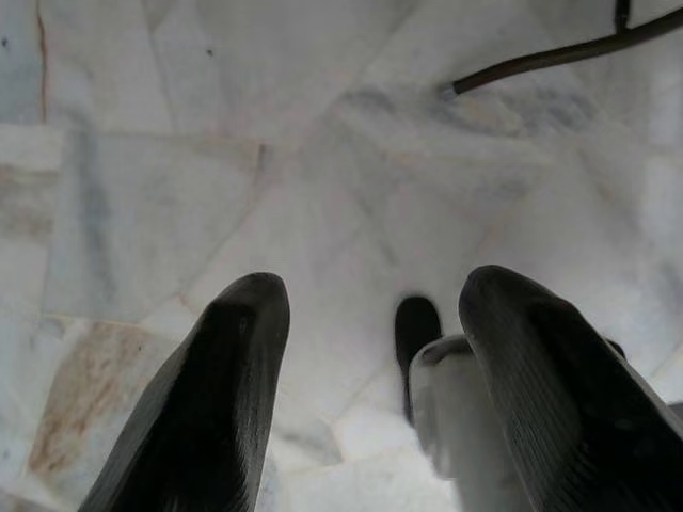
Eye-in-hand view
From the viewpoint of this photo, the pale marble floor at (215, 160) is 71.9 centimeters away.
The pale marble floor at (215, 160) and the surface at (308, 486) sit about 54.3 centimeters from each other.
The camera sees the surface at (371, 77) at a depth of 70.8 centimeters.
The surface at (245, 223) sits 70.7 centimeters from the camera.
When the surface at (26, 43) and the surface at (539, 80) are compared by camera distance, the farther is the surface at (26, 43).
